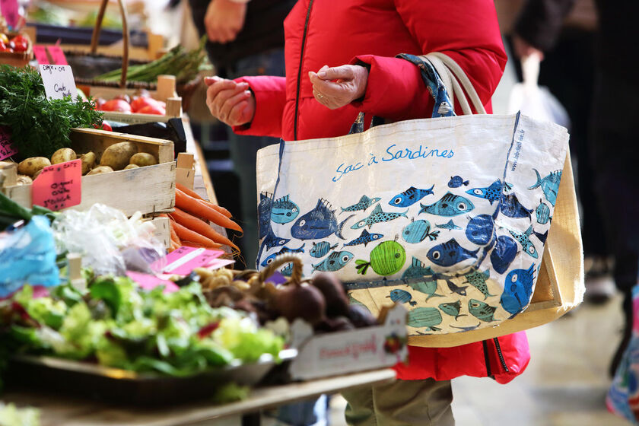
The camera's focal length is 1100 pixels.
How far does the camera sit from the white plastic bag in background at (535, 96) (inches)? Maybe 116.9 inches.
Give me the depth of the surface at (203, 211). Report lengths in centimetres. 178.5 centimetres, roughly.
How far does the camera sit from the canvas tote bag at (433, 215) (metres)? I'd estimate 1.542 metres.
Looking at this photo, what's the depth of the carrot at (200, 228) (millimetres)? Roughly 1767 millimetres.
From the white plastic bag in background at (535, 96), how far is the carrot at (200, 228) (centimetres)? They're about 146.8 centimetres apart.
